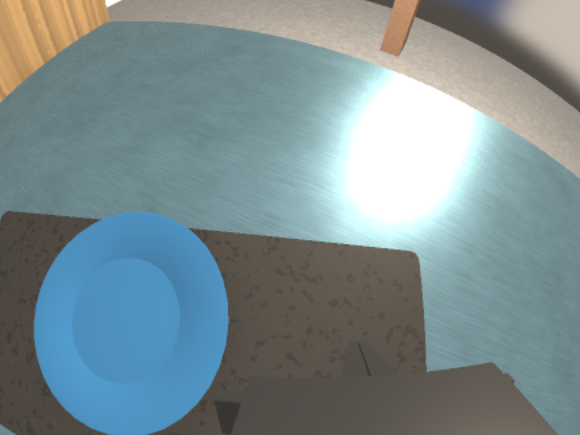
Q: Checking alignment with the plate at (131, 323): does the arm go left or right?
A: left
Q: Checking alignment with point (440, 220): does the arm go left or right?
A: right
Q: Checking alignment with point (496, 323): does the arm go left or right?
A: right
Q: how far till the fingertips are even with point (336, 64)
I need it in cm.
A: 34.0 cm
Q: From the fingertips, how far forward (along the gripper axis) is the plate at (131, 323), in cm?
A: 6.6 cm
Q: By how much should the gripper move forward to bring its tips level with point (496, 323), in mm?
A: 110 mm
